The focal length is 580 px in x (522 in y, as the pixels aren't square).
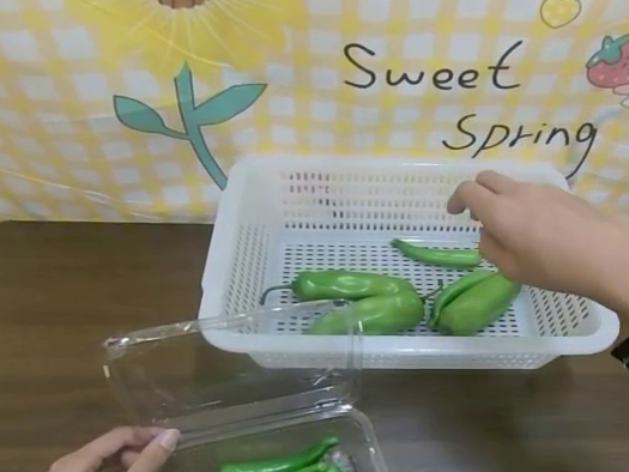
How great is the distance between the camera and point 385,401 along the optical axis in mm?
533

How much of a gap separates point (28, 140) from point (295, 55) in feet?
0.86

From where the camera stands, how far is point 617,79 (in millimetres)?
536

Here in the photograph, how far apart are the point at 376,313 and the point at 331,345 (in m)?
0.10

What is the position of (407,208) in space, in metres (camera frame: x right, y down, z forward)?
(0.106, -0.034, 0.664)

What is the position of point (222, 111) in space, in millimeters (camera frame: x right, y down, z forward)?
(-83, -127, 577)

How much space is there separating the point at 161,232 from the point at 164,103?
0.23 m

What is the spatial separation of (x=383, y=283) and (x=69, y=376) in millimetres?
315

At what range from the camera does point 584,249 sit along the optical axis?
1.042 ft

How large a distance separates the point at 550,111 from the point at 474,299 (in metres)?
0.22

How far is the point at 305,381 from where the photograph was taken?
463mm

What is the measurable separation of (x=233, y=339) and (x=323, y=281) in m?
0.15

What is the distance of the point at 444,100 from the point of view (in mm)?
559

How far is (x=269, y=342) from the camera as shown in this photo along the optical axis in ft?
1.53

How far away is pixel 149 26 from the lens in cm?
49.6

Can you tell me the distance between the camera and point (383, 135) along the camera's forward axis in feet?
1.98

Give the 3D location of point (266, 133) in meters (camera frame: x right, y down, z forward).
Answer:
(-0.046, -0.112, 0.609)

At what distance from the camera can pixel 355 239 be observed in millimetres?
676

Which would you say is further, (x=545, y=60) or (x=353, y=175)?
(x=353, y=175)
